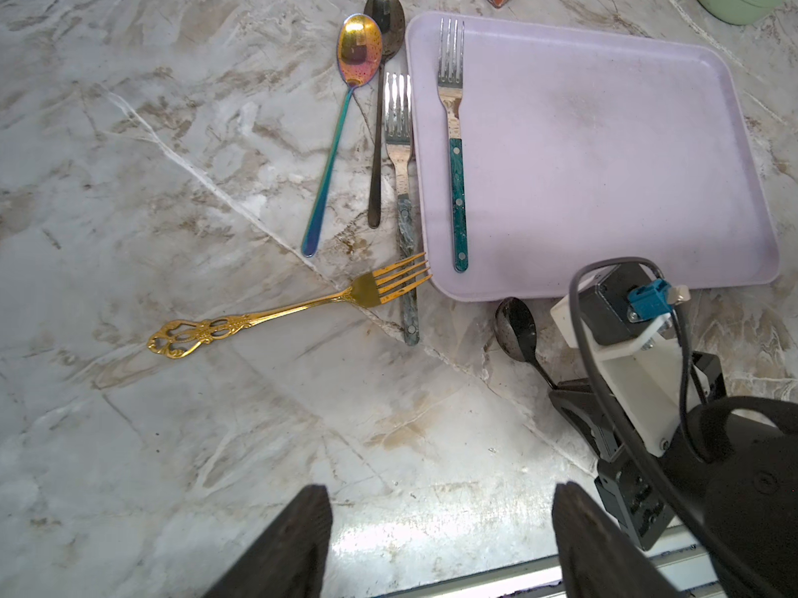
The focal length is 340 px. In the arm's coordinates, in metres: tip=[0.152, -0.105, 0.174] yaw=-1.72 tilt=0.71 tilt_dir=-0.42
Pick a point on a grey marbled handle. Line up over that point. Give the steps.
Grey marbled handle: pixel (406, 222)
Going straight down, the gripper lands at: (395, 429)
Offset right in the picture ≈ 0.003 m
Offset up in the picture ≈ 0.155 m
Picture right, in the arm's axes = (cos(yaw), sin(yaw)) = (cos(-1.72), sin(-1.72)) = (-0.149, -0.989)
Picture up, in the arm's axes = (-sin(yaw), cos(yaw)) = (0.989, -0.149)
Move = offset right × picture right + offset up × picture up = 0.003 × (-0.149, -0.989) + 0.155 × (0.989, -0.149) = (0.153, -0.026) m
Target = tip + move = (0.152, -0.105) + (0.153, -0.026) = (0.305, -0.131) m
Distance to move = √(0.153² + (-0.026)²) = 0.155 m
Lined up before moving (within 0.02 m)? 0.155 ≥ 0.02, so no
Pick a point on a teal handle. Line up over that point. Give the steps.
Teal handle: pixel (456, 155)
Going straight down, the gripper lands at: (395, 429)
Offset right in the picture ≈ 0.045 m
Offset up in the picture ≈ 0.216 m
Picture right, in the arm's axes = (cos(yaw), sin(yaw)) = (cos(-1.72), sin(-1.72)) = (-0.149, -0.989)
Picture up, in the arm's axes = (-sin(yaw), cos(yaw)) = (0.989, -0.149)
Move = offset right × picture right + offset up × picture up = 0.045 × (-0.149, -0.989) + 0.216 × (0.989, -0.149) = (0.207, -0.077) m
Target = tip + move = (0.152, -0.105) + (0.207, -0.077) = (0.359, -0.182) m
Distance to move = √(0.207² + (-0.077)²) = 0.221 m
Lined up before moving (within 0.02 m)? 0.221 ≥ 0.02, so no
